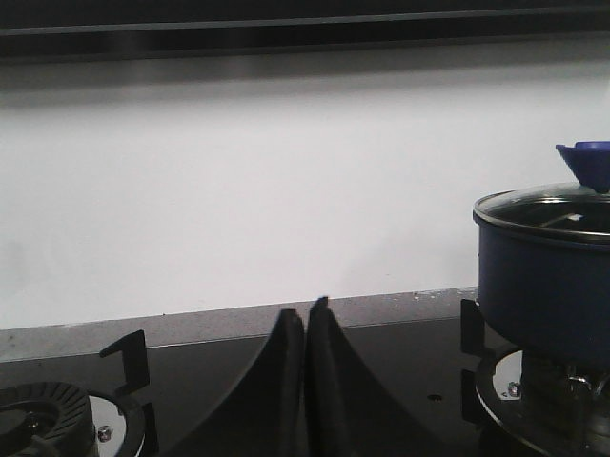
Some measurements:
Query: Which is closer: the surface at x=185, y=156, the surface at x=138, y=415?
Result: The closer one is the surface at x=138, y=415.
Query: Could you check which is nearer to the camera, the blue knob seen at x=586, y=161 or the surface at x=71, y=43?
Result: Closer: the blue knob seen at x=586, y=161
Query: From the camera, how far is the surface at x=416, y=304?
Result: Close to 57.3 cm.
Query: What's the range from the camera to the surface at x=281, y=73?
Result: Approximately 53.5 cm.
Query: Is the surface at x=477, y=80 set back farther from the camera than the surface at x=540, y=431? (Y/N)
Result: Y.
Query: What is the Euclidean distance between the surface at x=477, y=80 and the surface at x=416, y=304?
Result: Straight line: 27.8 cm.
